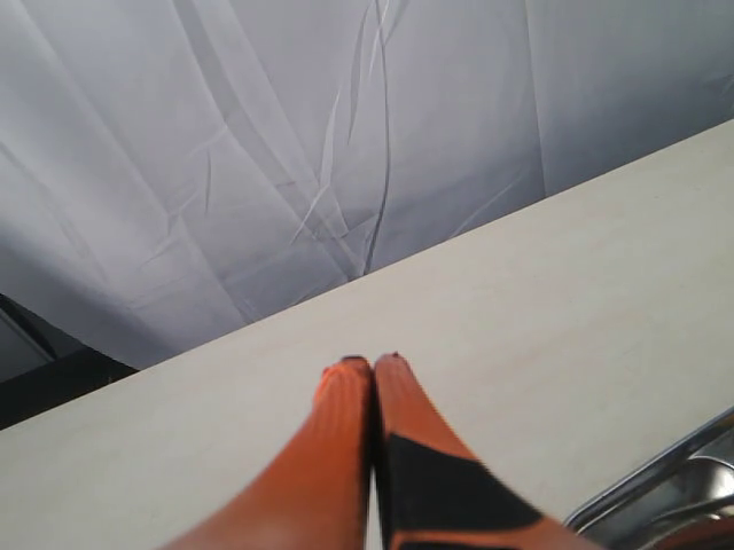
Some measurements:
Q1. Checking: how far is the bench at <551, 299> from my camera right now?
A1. Approx. 0.506 meters.

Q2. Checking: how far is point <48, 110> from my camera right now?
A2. Approx. 0.491 meters.

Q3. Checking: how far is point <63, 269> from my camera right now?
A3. Approx. 0.605 meters.

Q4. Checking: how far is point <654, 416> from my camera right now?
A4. Approx. 0.403 meters.

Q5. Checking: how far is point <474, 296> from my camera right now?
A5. Approx. 0.534 meters.

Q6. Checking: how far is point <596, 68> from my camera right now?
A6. Approx. 0.626 meters.

